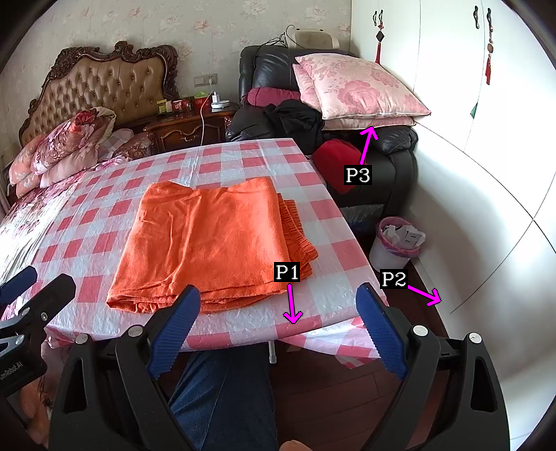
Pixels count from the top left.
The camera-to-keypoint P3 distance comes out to eighty-six centimetres.
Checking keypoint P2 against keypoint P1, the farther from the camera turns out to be keypoint P2.
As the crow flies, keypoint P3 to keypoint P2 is eighty-nine centimetres.
